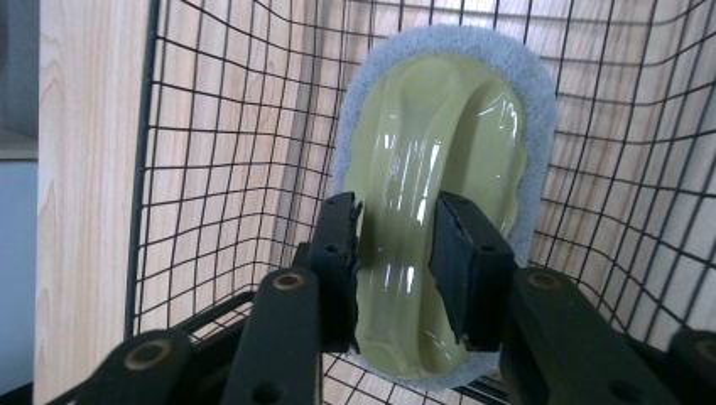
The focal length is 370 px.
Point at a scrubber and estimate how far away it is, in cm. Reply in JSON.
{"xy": [448, 110], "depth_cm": 8.9}
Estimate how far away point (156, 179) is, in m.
0.216
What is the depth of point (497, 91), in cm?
9.5
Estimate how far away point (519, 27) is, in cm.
13.7
